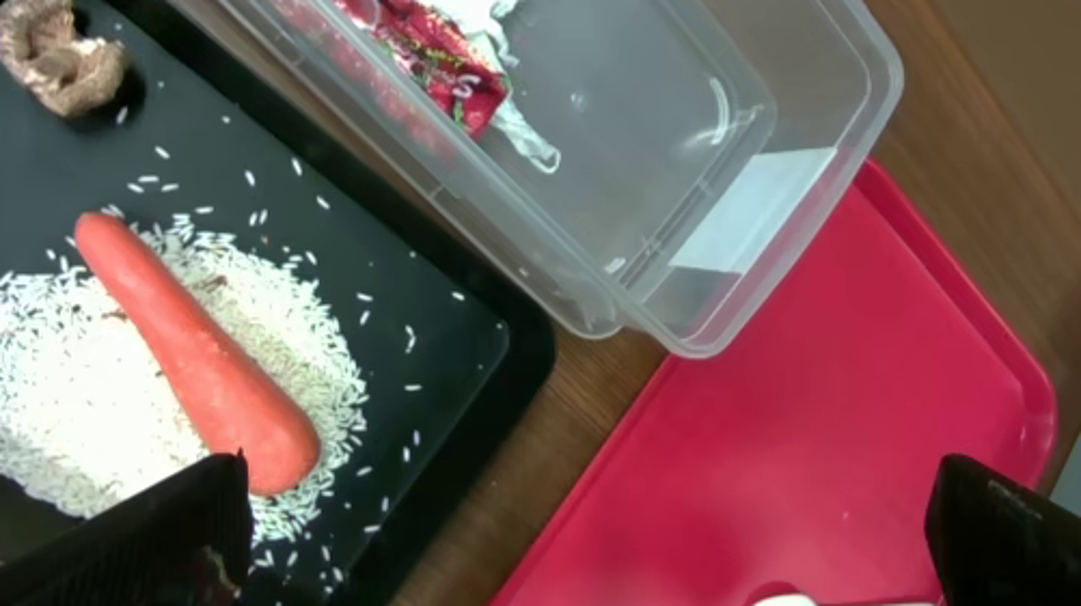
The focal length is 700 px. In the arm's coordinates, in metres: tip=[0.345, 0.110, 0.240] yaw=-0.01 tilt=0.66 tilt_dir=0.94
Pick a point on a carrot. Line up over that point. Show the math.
Carrot: pixel (195, 361)
Going straight down, the gripper lands at: (370, 347)
Offset right in the picture ~ -0.068 m
Offset up in the picture ~ -0.001 m
Picture right, in the arm's axes = (cos(yaw), sin(yaw)) = (cos(-0.01), sin(-0.01)) = (1.000, -0.010)
Picture up, in the arm's axes = (-sin(yaw), cos(yaw)) = (0.010, 1.000)
Move = offset right * picture right + offset up * picture up = -0.068 * (1.000, -0.010) + (-0.001) * (0.010, 1.000) = (-0.068, 0.000) m
Target = tip + move = (0.345, 0.110) + (-0.068, 0.000) = (0.277, 0.110) m
Distance to move = sqrt((-0.068)**2 + 0.000**2) = 0.068 m
Lined up before moving (within 0.02 m)? 0.068 >= 0.02, so no
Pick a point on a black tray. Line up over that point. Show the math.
Black tray: pixel (421, 320)
Going straight down, the gripper lands at: (370, 347)
Offset right in the picture ~ 0.024 m
Offset up in the picture ~ 0.012 m
Picture right, in the arm's axes = (cos(yaw), sin(yaw)) = (cos(-0.01), sin(-0.01)) = (1.000, -0.010)
Picture up, in the arm's axes = (-sin(yaw), cos(yaw)) = (0.010, 1.000)
Move = offset right * picture right + offset up * picture up = 0.024 * (1.000, -0.010) + 0.012 * (0.010, 1.000) = (0.024, 0.012) m
Target = tip + move = (0.345, 0.110) + (0.024, 0.012) = (0.369, 0.122) m
Distance to move = sqrt(0.024**2 + 0.012**2) = 0.027 m
Lined up before moving (within 0.02 m)? 0.027 >= 0.02, so no
